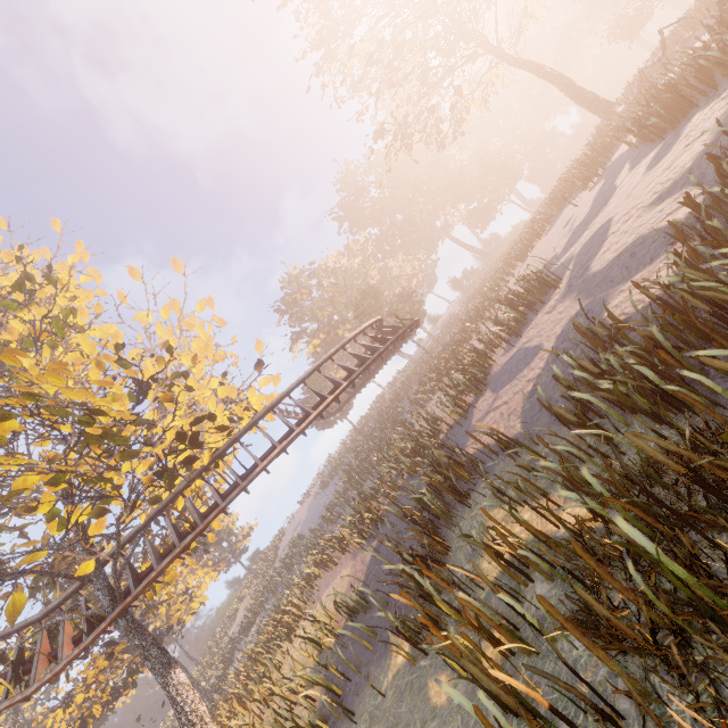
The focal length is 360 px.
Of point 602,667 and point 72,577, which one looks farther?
point 72,577

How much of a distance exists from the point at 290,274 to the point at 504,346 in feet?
165

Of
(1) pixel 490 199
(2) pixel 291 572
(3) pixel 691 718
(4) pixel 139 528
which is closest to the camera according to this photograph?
(3) pixel 691 718

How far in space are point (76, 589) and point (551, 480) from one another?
1531 cm

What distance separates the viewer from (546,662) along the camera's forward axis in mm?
4215

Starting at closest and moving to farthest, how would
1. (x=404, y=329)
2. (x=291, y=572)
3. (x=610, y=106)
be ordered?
1. (x=404, y=329)
2. (x=610, y=106)
3. (x=291, y=572)

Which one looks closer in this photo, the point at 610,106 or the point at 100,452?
the point at 100,452

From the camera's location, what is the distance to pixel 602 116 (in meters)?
23.2

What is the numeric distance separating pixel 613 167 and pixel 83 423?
74.6 ft

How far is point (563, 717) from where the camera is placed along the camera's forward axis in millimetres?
3086

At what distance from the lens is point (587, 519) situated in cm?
490

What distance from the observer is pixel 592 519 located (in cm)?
488

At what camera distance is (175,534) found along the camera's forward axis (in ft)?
41.8

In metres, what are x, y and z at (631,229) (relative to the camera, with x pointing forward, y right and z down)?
(10.54, 7.76, -3.90)

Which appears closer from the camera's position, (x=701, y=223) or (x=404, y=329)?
(x=701, y=223)

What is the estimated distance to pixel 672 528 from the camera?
3689 mm

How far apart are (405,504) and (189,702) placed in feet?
28.7

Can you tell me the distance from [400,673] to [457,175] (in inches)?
2464

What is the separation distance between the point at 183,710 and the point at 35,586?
11.5 m

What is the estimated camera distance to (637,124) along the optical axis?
514 inches

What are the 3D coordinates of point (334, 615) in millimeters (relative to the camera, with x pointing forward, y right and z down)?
(13047, -1040, 9031)

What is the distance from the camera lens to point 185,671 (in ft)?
91.9

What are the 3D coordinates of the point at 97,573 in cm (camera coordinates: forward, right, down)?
(1187, -870, 684)
